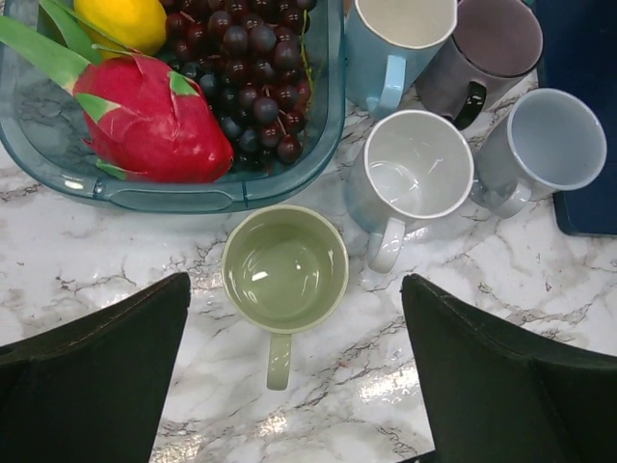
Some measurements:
- After turning the picture upside down, would the green mug seen at <285, 260> end up nearer the bottom edge than the dark purple-grey mug seen at <494, 48>?
- No.
- Which is nearer the right edge of the frame, the pale blue mug seen at <395, 53> or the green mug seen at <285, 260>?
- The pale blue mug.
- To bring the pale blue mug seen at <395, 53> horizontally closer to the dark purple-grey mug seen at <494, 48>, is moving it rightward in the image the wrong way?
- No.
- A pointer held at the dark purple-grey mug seen at <494, 48> should indicate the green mug seen at <285, 260>. Which way in the image does it aim horizontally, left or right?
- Left.
